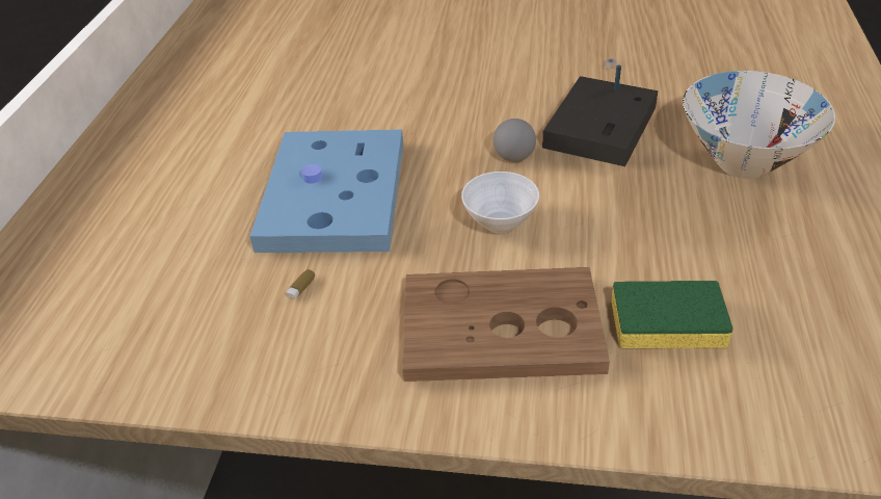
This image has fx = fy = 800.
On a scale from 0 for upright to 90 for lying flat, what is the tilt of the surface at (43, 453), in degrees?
0
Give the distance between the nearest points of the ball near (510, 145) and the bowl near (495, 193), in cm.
7
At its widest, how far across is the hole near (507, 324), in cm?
4
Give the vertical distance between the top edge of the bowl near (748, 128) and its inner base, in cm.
8
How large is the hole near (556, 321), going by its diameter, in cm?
4
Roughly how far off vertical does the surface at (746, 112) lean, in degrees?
35
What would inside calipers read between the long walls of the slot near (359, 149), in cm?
1
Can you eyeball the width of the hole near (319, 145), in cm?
2
